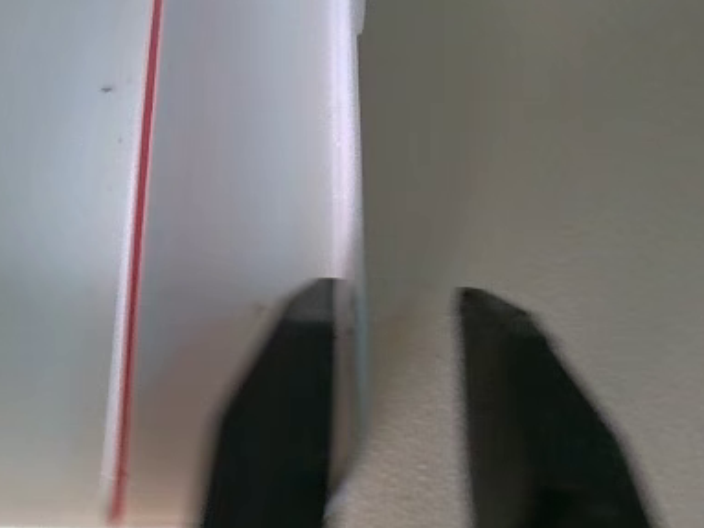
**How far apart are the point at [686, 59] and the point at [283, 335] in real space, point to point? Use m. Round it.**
About 0.12 m.

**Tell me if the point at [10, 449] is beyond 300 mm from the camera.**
No.

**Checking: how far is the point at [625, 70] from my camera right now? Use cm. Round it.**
16 cm or so.

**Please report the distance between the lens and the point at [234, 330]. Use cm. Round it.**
The depth is 13 cm.

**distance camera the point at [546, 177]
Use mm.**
Roughly 144 mm from the viewpoint.

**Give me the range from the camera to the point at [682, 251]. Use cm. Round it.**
It's 14 cm away.

